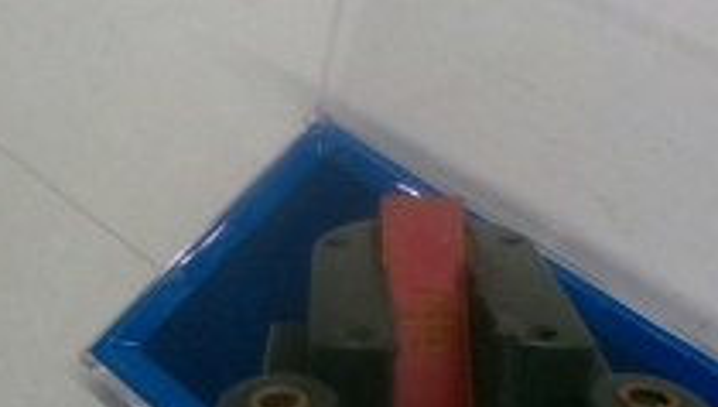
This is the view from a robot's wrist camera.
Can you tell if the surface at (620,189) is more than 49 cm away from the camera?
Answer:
No
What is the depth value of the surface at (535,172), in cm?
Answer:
Roughly 20.4 cm
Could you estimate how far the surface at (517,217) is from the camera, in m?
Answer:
Roughly 0.198 m
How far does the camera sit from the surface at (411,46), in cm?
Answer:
Roughly 23.1 cm
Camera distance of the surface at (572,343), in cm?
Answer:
Roughly 7.5 cm
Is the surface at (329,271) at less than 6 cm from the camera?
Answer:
No
